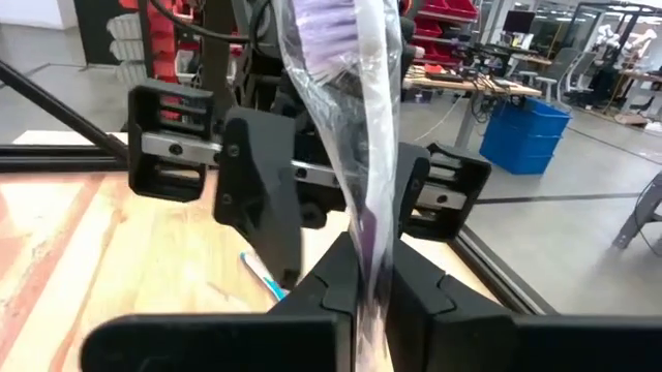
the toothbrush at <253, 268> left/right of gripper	left
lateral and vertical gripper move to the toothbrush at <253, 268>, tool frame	left by 11 cm, down by 19 cm
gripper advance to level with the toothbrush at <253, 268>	27 cm
